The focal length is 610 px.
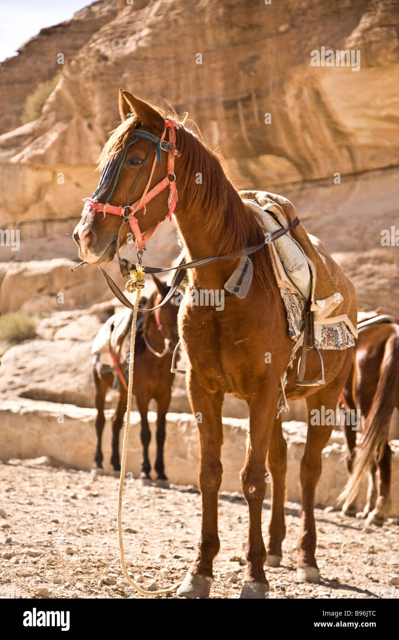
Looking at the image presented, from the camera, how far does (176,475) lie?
9.36 metres

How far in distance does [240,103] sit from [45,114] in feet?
21.4

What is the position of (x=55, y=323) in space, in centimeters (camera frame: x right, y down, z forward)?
(-355, 8, 1503)

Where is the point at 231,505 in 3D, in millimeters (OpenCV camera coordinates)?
(416, 2411, 7945)

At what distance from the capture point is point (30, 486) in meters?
8.03

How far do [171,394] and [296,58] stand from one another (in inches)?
311

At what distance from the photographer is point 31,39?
2139cm

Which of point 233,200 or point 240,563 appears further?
point 240,563

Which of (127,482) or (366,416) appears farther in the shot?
(127,482)

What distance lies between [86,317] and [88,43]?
7421mm

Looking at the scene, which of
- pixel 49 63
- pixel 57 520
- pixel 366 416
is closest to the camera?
pixel 57 520

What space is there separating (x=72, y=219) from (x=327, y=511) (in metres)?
12.9

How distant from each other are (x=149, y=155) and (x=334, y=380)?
283 cm

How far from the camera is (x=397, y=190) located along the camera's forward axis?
43.9 ft

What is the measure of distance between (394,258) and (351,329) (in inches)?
298

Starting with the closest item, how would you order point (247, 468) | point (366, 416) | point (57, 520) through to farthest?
point (247, 468), point (57, 520), point (366, 416)

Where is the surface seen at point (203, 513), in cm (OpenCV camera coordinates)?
(3, 124, 392)

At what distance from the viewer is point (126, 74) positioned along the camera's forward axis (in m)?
15.0

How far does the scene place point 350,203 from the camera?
13.9 metres

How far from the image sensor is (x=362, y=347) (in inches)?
297

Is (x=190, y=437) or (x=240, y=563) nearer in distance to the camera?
(x=240, y=563)

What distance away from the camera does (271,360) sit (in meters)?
3.73

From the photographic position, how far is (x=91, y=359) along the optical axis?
12.6 m
